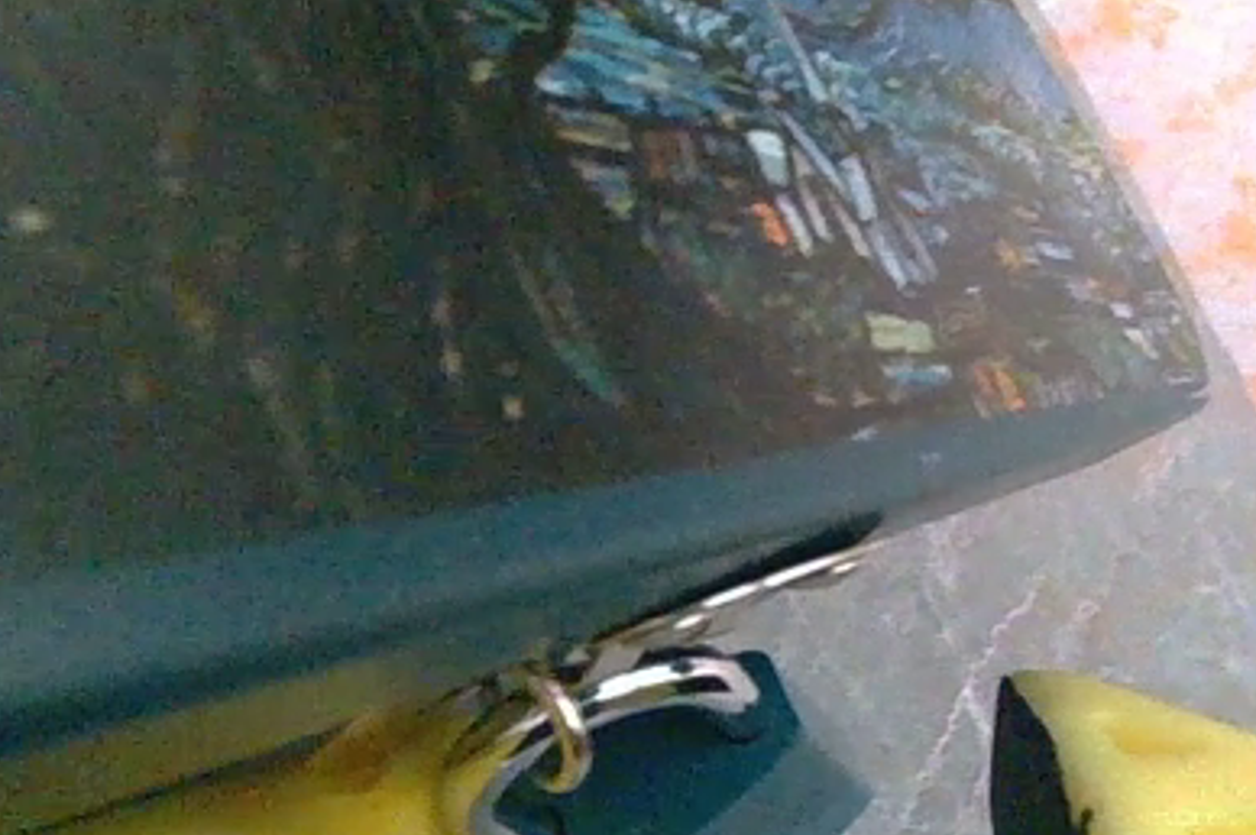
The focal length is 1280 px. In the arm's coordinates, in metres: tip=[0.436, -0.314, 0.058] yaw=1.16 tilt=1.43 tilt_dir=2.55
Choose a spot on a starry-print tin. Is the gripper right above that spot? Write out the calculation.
Starry-print tin: pixel (354, 140)
Going straight down, the gripper lands at: (741, 742)
Offset right in the image ≈ -0.054 m
Offset up in the image ≈ -0.007 m (as if seen from straight overhead; perspective puts the point's pixel above the landing spot)
Image right, in the arm's axes = (cos(yaw), sin(yaw)) = (cos(1.16), sin(1.16)) = (0.399, 0.917)
Image up, in the arm's axes = (-sin(yaw), cos(yaw)) = (-0.917, 0.399)
Move = offset right × image right + offset up × image up = -0.054 × (0.399, 0.917) + (-0.007) × (-0.917, 0.399) = (-0.015, -0.052) m
New position = tip + move = (0.436, -0.314) + (-0.015, -0.052) = (0.421, -0.366) m
Length of the move = √((-0.015)² + (-0.052)²) = 0.054 m
Lined up (within 0.02 m)? 0.054 ≥ 0.02, so no
